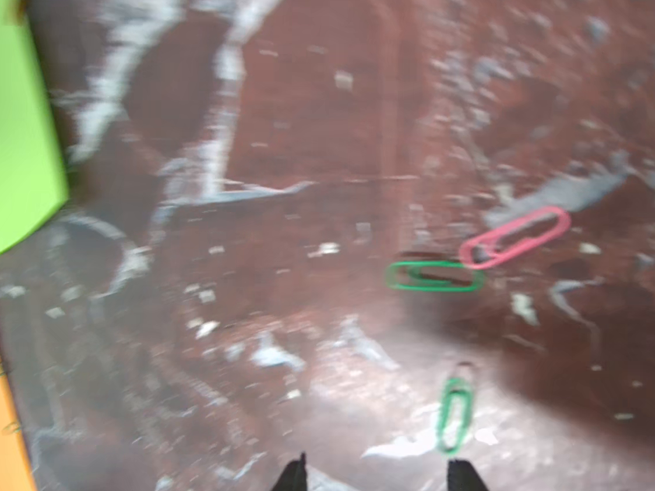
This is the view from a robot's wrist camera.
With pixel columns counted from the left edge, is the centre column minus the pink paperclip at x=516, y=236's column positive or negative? negative
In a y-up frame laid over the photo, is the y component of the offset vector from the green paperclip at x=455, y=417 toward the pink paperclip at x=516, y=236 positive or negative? positive
